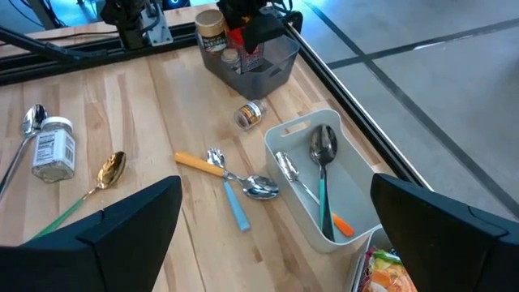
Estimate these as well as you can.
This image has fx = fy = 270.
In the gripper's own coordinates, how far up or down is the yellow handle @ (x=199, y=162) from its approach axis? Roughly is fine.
13 centimeters down
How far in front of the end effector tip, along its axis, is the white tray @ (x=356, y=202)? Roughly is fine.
roughly 27 centimeters
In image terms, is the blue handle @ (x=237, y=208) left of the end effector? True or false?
true
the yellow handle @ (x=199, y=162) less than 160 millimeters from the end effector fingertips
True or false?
false
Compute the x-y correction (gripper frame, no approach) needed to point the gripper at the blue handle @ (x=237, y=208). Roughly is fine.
4 centimeters left / 18 centimeters down
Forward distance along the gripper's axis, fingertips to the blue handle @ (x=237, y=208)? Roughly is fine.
roughly 25 centimeters
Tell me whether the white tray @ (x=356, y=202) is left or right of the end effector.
right
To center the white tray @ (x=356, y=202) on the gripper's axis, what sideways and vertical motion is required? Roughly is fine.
15 centimeters right / 18 centimeters down
